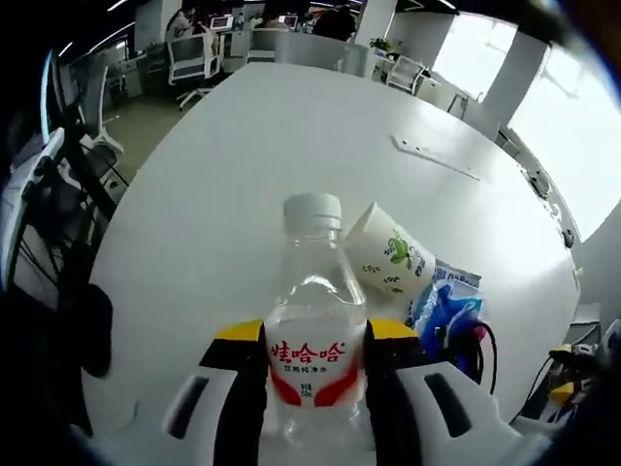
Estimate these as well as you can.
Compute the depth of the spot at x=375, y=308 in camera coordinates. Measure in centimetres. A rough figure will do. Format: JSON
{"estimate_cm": 19}
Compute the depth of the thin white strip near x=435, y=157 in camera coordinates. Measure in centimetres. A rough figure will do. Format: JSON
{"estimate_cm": 39}
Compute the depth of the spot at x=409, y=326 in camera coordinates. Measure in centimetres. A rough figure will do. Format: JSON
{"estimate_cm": 17}
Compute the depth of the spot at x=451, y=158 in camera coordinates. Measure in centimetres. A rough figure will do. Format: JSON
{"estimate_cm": 43}
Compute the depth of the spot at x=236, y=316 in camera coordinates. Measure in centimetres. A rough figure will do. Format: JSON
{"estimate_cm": 16}
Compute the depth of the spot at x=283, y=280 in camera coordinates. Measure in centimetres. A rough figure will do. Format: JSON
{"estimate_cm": 18}
